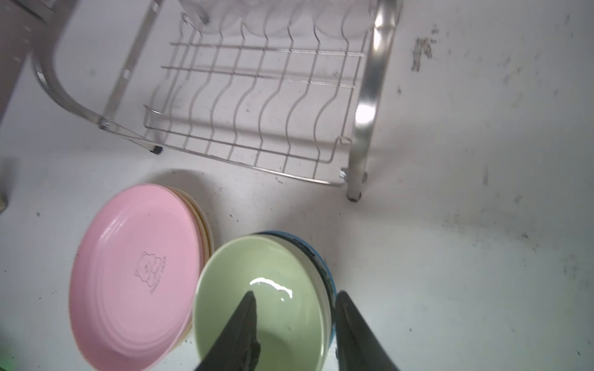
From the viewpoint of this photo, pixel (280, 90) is 295 millimeters away.
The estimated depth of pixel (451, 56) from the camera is 253 millimeters.
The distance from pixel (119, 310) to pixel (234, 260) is 209 millimeters.
